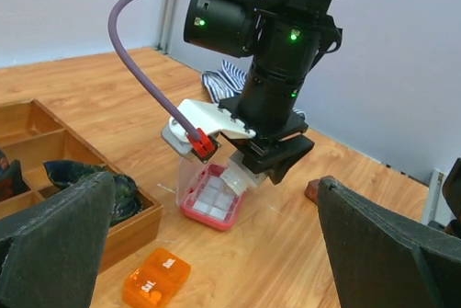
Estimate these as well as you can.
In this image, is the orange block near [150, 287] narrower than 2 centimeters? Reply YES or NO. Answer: NO
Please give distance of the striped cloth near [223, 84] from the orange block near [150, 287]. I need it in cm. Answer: roughly 50.4 centimeters
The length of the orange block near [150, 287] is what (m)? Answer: About 0.058 meters.
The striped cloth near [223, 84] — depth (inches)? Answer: It's roughly 29.5 inches from the lens.
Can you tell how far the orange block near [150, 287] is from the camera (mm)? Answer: Maybe 313 millimeters.
